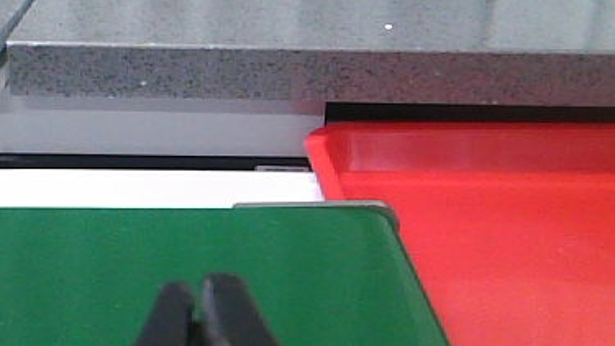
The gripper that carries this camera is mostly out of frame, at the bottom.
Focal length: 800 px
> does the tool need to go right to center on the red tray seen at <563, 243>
Yes
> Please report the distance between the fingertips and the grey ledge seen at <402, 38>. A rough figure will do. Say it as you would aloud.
Forty-four centimetres
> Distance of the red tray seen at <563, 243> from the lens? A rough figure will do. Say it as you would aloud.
Forty-eight centimetres
